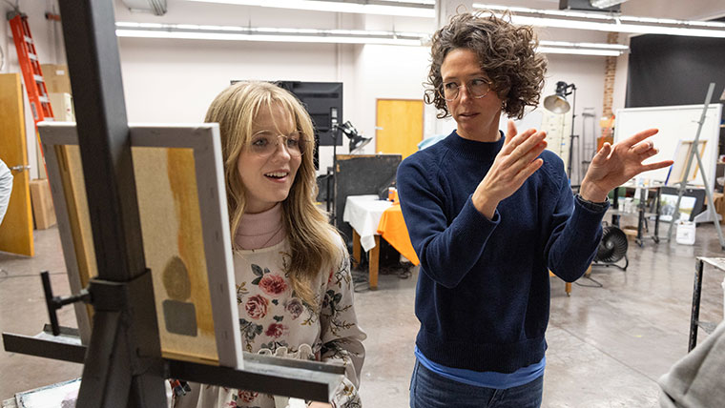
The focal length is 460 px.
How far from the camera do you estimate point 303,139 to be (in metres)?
1.07

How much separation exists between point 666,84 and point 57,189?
11.9 meters

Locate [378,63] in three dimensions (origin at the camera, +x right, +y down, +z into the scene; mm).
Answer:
(322, -2876, 9352)

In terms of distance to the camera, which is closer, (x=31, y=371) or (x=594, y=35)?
(x=31, y=371)

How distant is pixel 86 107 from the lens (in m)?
0.38

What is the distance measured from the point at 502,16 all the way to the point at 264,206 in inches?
28.9

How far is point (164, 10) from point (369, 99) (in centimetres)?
440

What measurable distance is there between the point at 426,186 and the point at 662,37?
37.1 ft

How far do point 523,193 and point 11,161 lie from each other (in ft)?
19.0

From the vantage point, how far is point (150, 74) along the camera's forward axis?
9.34m

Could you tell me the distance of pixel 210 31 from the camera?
323 inches

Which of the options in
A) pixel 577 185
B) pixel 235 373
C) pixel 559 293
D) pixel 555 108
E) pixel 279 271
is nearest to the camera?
pixel 235 373

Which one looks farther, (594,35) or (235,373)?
(594,35)

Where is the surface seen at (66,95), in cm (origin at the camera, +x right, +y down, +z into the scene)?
(-464, -170, 717)

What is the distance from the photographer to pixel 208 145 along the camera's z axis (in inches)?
14.9

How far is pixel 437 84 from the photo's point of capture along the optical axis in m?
1.20

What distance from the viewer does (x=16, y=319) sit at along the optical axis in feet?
11.4

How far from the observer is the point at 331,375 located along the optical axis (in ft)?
1.38

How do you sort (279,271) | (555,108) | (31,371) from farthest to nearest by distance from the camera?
(555,108), (31,371), (279,271)

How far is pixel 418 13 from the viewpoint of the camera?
6.30 metres

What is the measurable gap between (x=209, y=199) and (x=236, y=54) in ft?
32.8

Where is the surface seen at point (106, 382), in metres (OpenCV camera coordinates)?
(-0.23, 0.16, 0.41)

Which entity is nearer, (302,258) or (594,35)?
(302,258)
